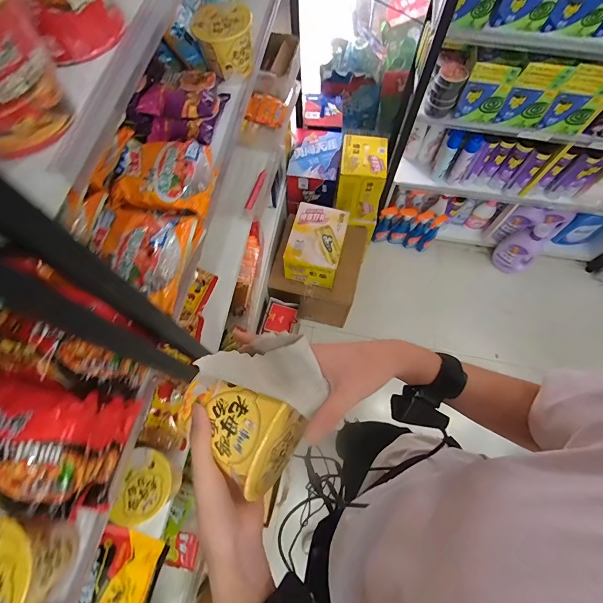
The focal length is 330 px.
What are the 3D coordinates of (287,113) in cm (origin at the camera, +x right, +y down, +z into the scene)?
(-4.9, -65.0, 115.1)

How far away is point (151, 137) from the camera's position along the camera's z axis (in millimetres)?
687

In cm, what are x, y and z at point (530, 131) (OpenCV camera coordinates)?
(78.0, -58.0, 113.1)

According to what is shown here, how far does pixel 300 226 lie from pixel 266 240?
15.8 cm

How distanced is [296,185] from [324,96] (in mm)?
501

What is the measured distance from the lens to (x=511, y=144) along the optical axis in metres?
1.223

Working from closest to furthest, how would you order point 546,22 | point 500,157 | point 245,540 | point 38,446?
point 245,540 < point 38,446 < point 546,22 < point 500,157

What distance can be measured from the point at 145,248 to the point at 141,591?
69.0 cm

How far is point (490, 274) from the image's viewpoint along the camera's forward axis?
1.833 metres

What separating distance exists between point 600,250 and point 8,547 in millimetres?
2207

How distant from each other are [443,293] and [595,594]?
191.6cm

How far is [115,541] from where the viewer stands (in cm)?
69.7

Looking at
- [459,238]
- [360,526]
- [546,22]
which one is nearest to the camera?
[360,526]

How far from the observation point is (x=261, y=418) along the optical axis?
0.307 meters

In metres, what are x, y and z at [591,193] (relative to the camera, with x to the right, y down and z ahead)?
(1.139, -0.423, 1.307)

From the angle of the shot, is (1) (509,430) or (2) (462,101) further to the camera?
(2) (462,101)

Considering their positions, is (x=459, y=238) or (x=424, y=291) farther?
(x=424, y=291)

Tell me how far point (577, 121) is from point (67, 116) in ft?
4.552

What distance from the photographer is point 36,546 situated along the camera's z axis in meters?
0.383

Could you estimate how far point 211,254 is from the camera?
0.922 metres

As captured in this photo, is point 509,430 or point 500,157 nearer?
point 509,430

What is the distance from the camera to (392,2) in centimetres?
187.3

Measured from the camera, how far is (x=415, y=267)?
1932mm
